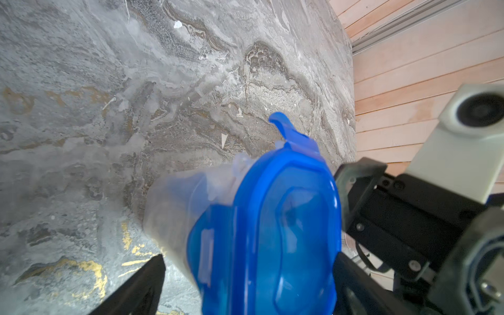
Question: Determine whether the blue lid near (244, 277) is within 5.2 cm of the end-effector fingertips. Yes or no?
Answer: Yes

